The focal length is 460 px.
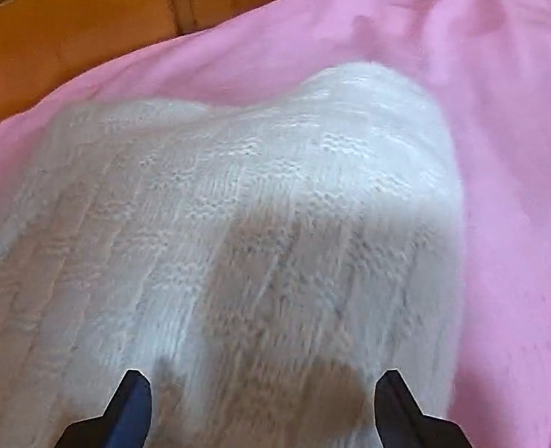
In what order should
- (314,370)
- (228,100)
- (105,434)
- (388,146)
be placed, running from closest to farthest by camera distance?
(105,434) < (314,370) < (388,146) < (228,100)

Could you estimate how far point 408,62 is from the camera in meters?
0.389

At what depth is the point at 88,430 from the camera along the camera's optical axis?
3.19 inches

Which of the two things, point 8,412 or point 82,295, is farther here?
point 82,295

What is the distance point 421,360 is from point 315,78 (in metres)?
0.165

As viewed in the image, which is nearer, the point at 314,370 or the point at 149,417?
the point at 149,417

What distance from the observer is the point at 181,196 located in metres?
0.181

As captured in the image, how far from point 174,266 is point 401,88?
0.169 meters

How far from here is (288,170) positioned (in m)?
0.183

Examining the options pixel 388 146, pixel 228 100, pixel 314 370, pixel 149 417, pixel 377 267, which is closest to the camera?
pixel 149 417

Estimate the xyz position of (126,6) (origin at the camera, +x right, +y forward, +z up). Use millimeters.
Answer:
(-162, 453, 244)

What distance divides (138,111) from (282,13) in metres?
0.263

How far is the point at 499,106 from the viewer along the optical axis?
344mm

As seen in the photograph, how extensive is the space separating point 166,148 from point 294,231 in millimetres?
82

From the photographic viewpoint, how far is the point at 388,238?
0.164 m

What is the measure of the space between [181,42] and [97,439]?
1.432 feet

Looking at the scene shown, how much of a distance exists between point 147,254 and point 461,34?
1.324 ft

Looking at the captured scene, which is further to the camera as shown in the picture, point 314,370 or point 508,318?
point 508,318

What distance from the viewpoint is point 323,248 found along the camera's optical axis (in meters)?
0.158

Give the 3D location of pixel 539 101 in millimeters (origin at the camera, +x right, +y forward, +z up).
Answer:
(230, 347, 111)

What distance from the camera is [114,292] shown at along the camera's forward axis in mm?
152

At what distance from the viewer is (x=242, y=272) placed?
0.499ft

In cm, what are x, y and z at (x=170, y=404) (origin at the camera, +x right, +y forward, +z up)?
(-3.1, 12.7, -5.3)
